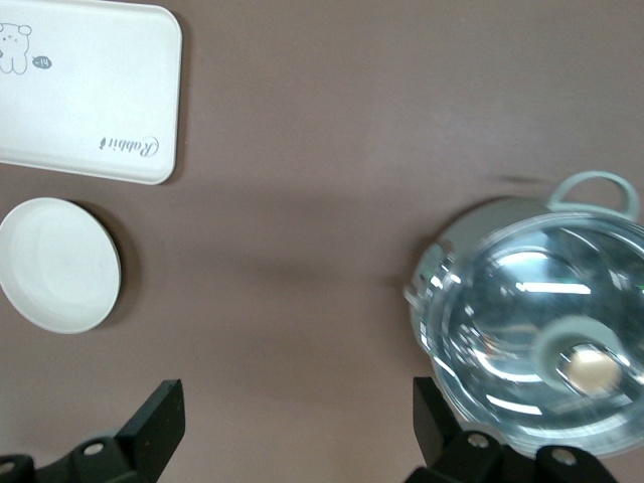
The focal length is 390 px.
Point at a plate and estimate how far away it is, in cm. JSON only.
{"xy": [58, 263], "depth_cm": 57.5}
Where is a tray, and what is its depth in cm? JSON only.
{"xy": [92, 92], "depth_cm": 51.4}
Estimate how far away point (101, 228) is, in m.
0.541
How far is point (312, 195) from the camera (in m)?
0.499
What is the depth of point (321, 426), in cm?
56.0
